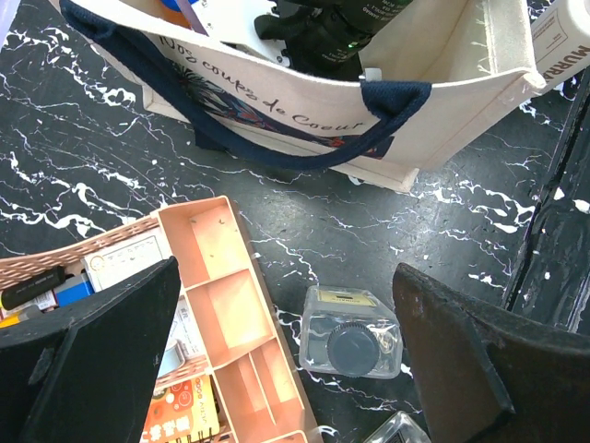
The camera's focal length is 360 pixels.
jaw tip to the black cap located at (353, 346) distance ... 12.2 centimetres
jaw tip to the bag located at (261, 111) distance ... 14.6 centimetres
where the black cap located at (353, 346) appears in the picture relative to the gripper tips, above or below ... below
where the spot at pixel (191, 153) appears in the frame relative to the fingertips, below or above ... above
